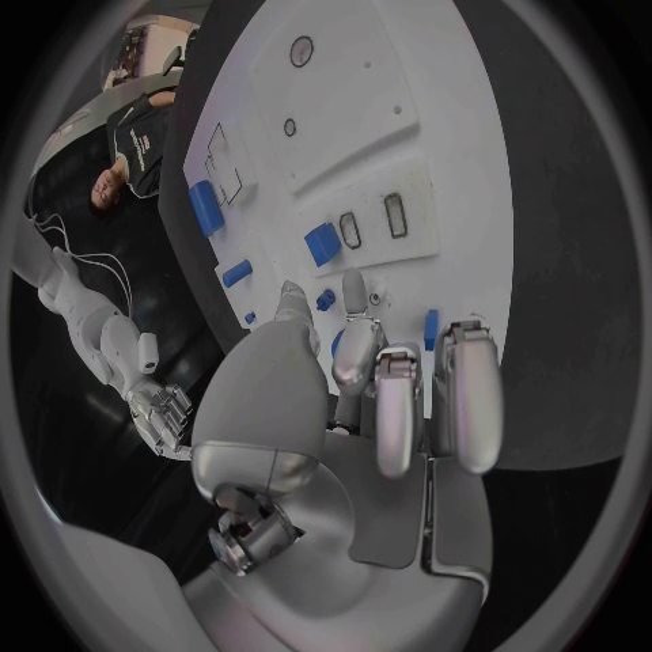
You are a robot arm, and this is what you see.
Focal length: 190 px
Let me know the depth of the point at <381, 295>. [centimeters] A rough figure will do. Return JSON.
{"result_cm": 15}
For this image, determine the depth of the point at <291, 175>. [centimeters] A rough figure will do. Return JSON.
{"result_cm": 13}
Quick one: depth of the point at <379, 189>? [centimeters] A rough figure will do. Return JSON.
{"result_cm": 11}
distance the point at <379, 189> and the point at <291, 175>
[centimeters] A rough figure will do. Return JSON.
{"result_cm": 8}
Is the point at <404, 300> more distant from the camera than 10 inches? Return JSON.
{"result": false}
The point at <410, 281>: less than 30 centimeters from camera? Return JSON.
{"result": true}
